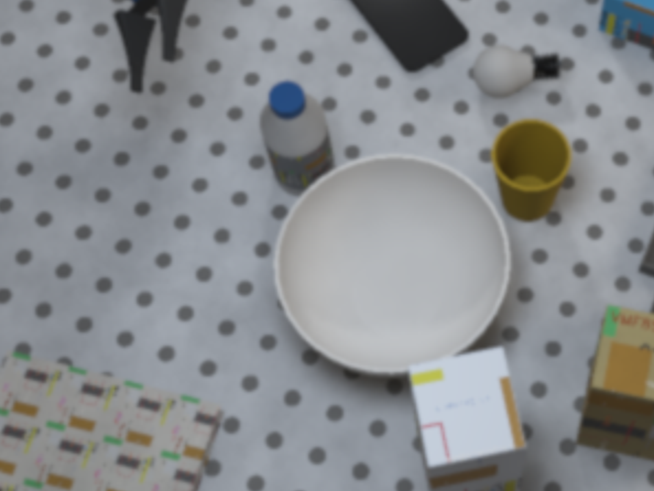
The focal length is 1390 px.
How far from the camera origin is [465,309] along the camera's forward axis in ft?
3.941

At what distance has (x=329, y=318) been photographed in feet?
3.971

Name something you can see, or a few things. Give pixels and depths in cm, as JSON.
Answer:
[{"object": "bottle", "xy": [296, 137], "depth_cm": 117.9}]

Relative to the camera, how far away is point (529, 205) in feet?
3.930

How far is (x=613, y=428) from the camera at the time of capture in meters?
1.090

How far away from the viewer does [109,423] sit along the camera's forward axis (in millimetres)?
1188
